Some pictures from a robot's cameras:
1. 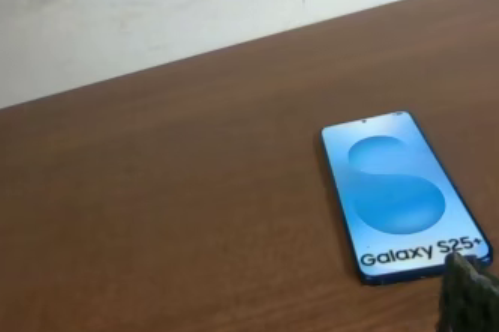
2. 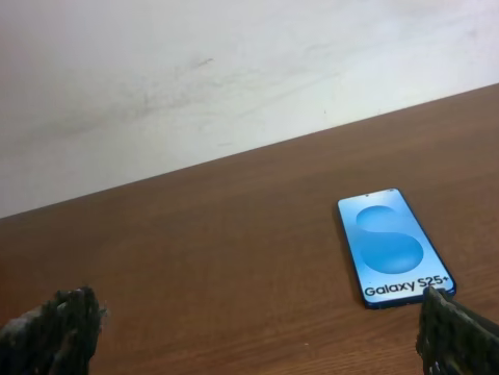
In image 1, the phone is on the right.
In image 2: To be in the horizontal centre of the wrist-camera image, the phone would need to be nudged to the left.
